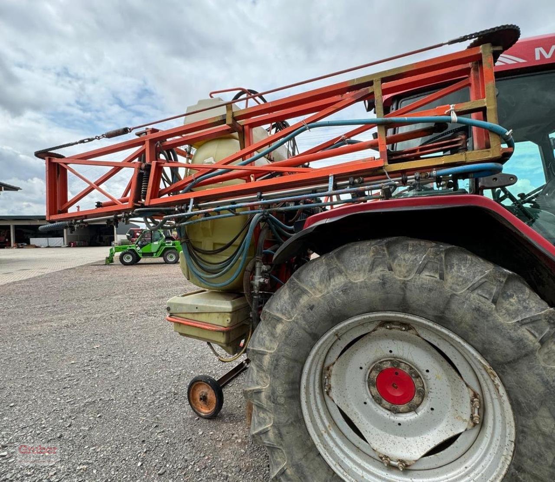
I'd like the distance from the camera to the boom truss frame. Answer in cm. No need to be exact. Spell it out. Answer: Two hundred thirty-eight centimetres.
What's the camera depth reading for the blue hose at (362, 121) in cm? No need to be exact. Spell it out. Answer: Two hundred centimetres.
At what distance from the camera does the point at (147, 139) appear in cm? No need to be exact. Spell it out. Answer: Two hundred seventy-three centimetres.
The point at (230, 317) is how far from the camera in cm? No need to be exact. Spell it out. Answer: Two hundred seventy centimetres.
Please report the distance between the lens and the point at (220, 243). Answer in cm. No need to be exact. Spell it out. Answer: Two hundred eighty-five centimetres.
